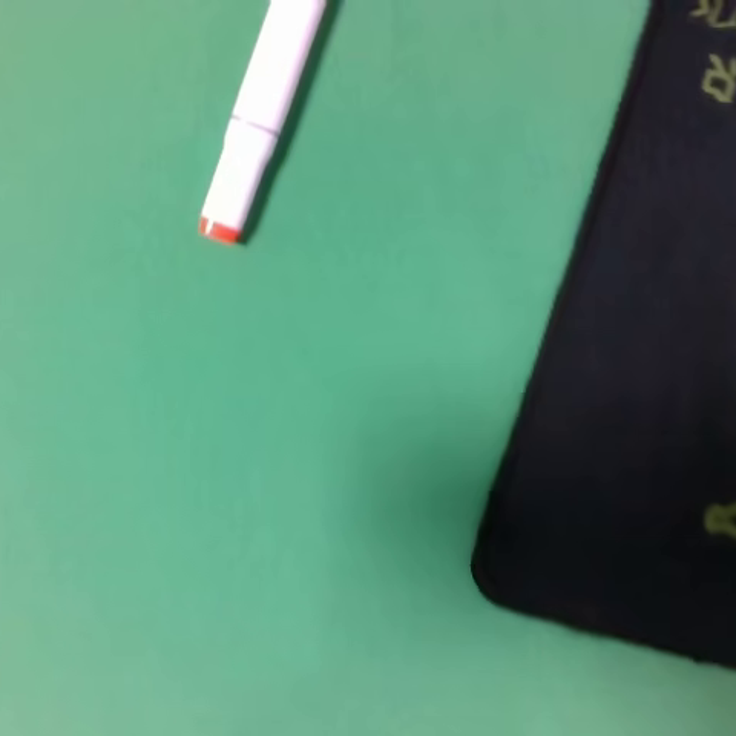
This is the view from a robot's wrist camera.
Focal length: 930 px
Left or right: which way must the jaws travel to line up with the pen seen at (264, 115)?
left
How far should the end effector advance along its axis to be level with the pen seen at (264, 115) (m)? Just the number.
0.188
